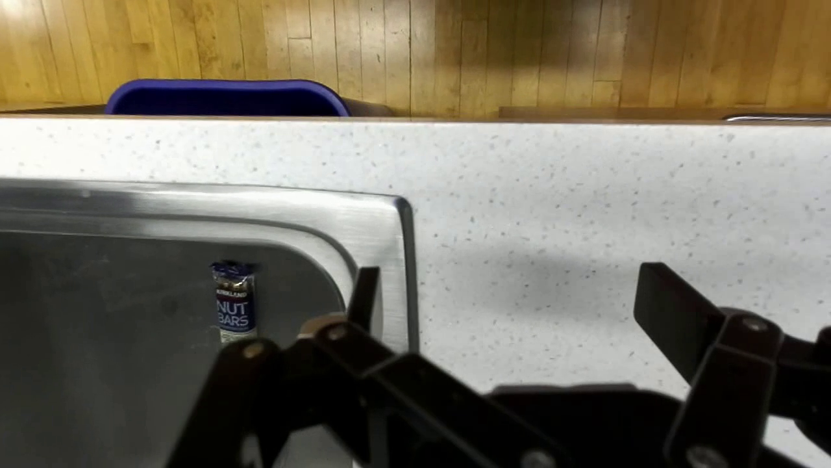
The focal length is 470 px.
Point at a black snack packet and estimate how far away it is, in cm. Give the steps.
Location: (234, 306)
Opposite edges: (216, 302), (254, 298)
Apparent size = √((254 − 216)² + (302 − 298)²) = 38 px
True size ≈ 3.6 cm
Depth = focal length × true size / apparent size = 470 × 3.6 / 38 = 44.5 cm
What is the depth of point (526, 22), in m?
1.011
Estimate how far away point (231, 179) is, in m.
0.296
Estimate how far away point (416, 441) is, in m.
0.088
